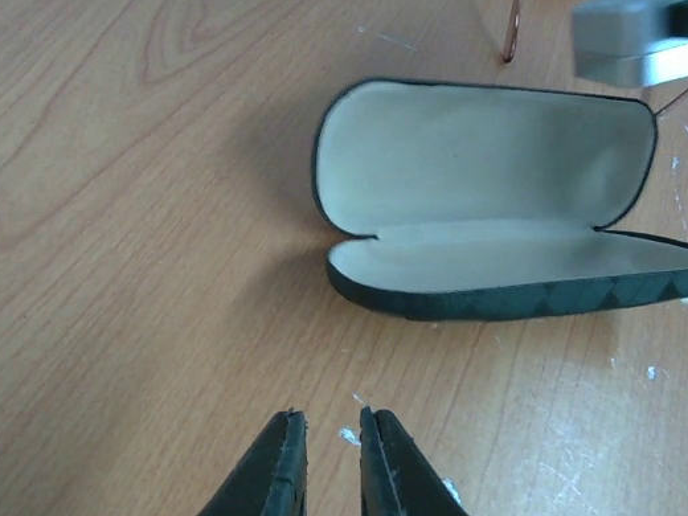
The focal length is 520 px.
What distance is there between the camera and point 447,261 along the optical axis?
196mm

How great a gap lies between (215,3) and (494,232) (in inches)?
6.85

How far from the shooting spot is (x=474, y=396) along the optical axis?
19.4 cm

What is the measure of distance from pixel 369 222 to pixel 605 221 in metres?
0.113

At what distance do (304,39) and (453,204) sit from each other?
4.54 inches

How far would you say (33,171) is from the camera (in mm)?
185

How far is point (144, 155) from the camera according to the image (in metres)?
0.201

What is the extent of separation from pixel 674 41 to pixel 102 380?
0.623 feet

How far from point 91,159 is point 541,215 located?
18.9cm

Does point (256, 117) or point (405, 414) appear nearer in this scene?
point (405, 414)

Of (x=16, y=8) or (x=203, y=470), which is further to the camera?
(x=16, y=8)

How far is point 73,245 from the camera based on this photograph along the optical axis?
17.7cm

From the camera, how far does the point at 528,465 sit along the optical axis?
187 millimetres

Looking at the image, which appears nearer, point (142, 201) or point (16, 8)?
point (142, 201)

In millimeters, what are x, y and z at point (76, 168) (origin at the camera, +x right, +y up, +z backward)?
(-101, 34, -190)

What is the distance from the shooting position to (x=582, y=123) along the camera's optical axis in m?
0.217

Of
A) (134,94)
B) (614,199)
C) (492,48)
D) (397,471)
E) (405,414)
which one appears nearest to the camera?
(397,471)

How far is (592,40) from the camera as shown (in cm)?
16.4

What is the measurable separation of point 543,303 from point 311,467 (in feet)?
0.293

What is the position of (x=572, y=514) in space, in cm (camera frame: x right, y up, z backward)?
(8.0, -9.0, -18.3)

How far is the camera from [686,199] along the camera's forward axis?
281mm

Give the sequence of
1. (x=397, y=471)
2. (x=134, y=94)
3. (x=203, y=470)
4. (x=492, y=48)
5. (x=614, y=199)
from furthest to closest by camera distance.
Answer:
(x=492, y=48)
(x=614, y=199)
(x=134, y=94)
(x=203, y=470)
(x=397, y=471)

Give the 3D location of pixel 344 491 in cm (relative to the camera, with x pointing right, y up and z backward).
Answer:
(0.0, -7.5, -16.5)
